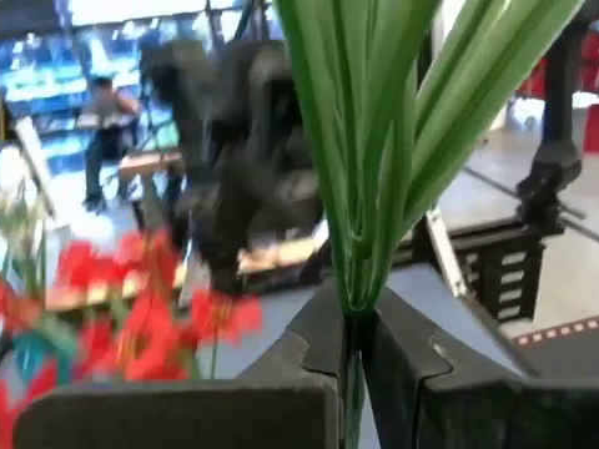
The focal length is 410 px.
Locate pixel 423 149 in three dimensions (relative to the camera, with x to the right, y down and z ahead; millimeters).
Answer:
(26, -16, 85)

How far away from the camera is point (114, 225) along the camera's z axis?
3.36 meters

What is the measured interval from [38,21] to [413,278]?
4515 millimetres

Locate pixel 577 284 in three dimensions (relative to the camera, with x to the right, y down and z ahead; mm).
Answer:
(1368, 298, 1914)

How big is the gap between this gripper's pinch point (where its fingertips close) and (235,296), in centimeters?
62.7

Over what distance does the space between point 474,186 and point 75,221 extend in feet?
11.07

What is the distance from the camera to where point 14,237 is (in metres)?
0.42

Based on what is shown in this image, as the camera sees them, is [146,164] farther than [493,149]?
No

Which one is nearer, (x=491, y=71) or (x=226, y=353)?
(x=491, y=71)

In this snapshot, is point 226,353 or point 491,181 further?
point 491,181

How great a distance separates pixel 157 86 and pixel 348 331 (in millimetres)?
560

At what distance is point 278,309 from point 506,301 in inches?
17.99

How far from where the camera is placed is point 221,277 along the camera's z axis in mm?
710

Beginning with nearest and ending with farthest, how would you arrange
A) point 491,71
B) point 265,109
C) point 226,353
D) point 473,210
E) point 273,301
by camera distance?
point 491,71
point 265,109
point 226,353
point 273,301
point 473,210

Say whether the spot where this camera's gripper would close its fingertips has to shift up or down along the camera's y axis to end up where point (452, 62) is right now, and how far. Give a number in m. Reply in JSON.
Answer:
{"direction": "up", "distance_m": 0.053}

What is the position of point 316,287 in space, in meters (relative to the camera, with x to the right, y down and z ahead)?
(0.031, 0.113, 0.722)

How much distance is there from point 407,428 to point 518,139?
4.76 metres

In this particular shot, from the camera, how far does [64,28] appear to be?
12.551ft

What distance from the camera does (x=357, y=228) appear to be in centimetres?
8.7

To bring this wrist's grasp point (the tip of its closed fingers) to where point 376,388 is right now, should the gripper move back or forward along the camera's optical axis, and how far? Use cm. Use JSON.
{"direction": "back", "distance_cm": 2.7}

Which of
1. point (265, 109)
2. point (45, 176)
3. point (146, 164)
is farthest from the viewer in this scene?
point (45, 176)

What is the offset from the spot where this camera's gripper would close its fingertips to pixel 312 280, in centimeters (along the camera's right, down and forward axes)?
(1.0, 8.0, 61.8)

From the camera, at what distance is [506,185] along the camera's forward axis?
3110 mm

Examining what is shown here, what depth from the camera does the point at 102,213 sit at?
363.8 centimetres

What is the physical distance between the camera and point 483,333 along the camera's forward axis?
553 millimetres

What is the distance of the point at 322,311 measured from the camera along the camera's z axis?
3.25 inches

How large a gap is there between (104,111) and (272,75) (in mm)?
3882
